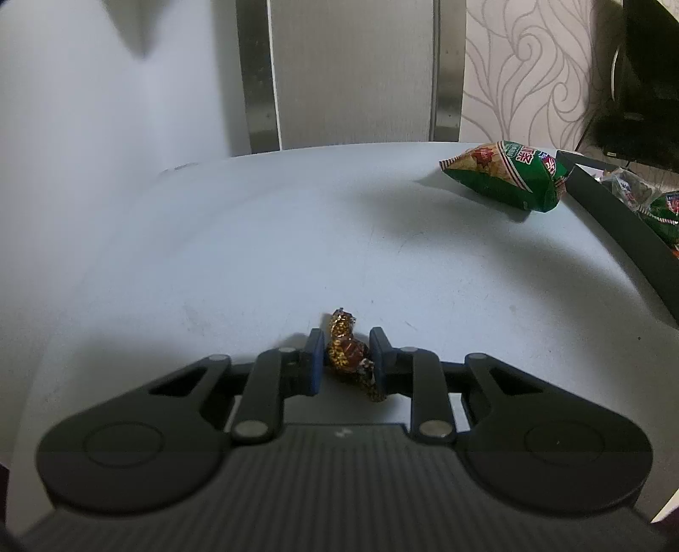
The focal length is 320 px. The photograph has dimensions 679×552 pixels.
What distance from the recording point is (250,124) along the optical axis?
0.471 meters

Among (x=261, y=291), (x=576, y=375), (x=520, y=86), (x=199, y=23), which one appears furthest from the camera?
(x=520, y=86)

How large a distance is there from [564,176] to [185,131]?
0.596 m

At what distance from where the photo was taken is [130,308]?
192 millimetres

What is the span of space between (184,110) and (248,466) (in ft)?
1.967

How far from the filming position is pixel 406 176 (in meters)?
0.345

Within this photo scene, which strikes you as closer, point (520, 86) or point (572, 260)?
point (572, 260)

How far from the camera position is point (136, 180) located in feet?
1.410

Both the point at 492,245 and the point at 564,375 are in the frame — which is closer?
the point at 564,375

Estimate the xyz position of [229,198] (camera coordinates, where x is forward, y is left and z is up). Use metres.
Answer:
(0.317, 0.121, 0.074)

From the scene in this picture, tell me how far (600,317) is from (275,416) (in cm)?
22.5

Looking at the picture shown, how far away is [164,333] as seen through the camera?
0.576 feet

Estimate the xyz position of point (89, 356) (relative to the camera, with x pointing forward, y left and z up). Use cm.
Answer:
(15.6, 17.2, -6.0)

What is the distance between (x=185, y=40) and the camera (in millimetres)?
391

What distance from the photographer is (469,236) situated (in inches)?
9.77

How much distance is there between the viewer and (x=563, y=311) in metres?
0.177

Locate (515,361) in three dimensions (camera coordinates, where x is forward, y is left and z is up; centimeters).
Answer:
(15.3, -9.7, -5.2)

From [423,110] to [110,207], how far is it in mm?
531

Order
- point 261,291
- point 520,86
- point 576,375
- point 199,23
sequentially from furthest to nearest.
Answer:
point 520,86 → point 199,23 → point 261,291 → point 576,375

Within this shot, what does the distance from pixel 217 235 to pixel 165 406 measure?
21.9 centimetres

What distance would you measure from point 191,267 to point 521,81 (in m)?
0.685

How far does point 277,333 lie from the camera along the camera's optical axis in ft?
0.581

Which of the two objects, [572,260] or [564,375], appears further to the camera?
[572,260]
